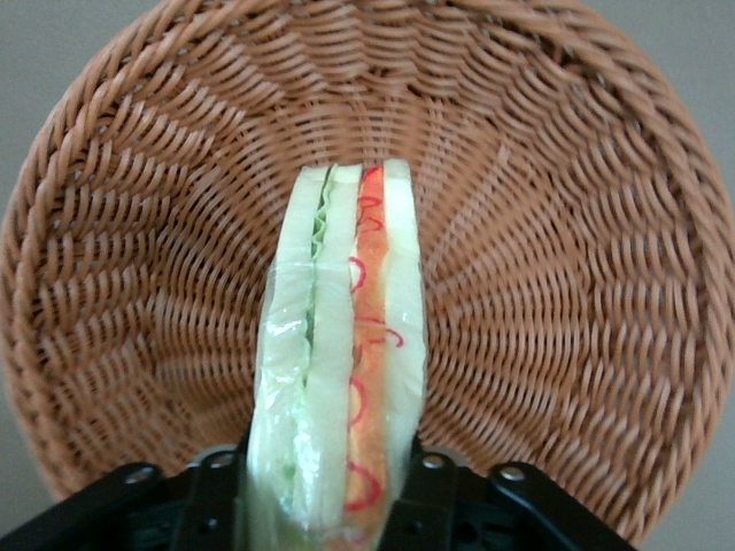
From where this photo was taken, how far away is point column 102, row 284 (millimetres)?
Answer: 196
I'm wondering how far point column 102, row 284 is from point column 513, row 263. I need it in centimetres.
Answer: 18.8
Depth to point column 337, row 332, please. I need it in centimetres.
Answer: 13.0
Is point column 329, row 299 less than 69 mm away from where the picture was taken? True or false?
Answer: false
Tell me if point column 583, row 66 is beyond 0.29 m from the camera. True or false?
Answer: false
